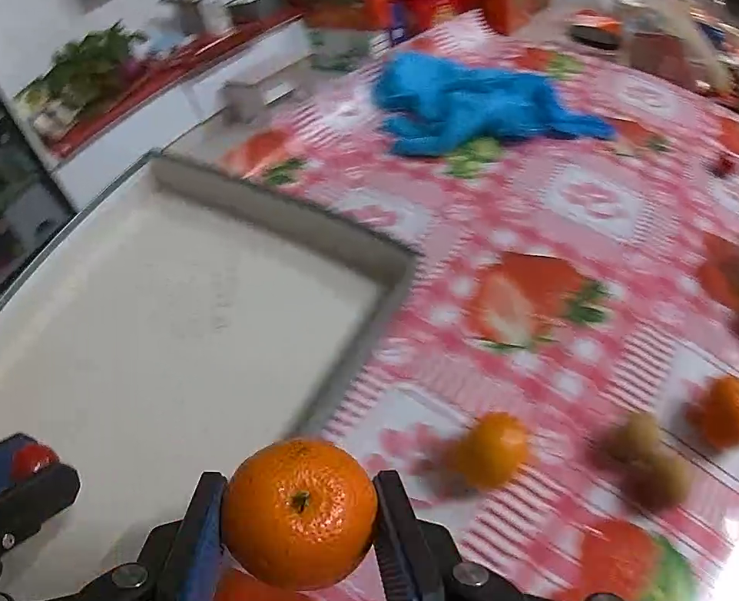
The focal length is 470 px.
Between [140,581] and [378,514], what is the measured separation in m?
0.055

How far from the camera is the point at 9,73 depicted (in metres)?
1.108

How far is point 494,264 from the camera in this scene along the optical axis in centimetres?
29.2

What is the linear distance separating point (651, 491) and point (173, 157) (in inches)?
13.54

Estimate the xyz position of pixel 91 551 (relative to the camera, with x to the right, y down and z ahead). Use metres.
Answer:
(-0.139, 0.125, 0.184)

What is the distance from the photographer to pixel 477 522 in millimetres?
192

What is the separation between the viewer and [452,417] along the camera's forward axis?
8.97 inches

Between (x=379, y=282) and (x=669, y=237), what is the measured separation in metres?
0.220

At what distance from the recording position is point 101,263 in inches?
11.20

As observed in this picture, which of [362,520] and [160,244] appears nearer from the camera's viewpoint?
[362,520]

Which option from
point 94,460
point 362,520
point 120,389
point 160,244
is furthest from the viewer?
point 160,244

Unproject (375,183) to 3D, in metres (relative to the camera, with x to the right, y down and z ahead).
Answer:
(0.006, -0.091, 0.360)

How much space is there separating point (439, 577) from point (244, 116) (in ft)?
5.831

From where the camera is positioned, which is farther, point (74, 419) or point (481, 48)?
point (481, 48)

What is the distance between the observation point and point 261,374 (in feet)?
0.807

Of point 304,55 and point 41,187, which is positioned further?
point 304,55

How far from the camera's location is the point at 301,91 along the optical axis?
1698 millimetres

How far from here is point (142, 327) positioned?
0.842 ft

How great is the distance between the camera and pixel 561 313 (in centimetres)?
26.2

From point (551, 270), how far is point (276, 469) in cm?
23.8

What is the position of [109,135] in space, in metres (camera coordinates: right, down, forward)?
(-0.807, -0.565, 1.297)

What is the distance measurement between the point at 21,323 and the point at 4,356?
0.082 ft

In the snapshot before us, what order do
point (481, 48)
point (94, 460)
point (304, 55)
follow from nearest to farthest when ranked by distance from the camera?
point (94, 460), point (481, 48), point (304, 55)
